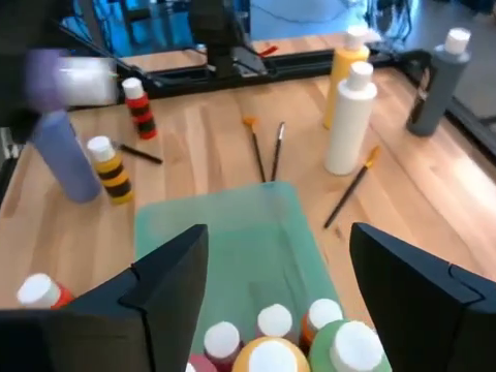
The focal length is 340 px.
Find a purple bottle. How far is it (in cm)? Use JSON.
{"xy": [54, 140], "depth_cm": 39.2}
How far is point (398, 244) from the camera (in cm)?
8.8
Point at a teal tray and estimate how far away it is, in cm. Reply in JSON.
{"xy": [268, 269], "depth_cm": 40.1}
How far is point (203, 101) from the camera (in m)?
0.640
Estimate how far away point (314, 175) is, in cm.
50.4
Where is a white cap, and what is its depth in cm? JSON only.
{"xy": [37, 295], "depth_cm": 27.9}
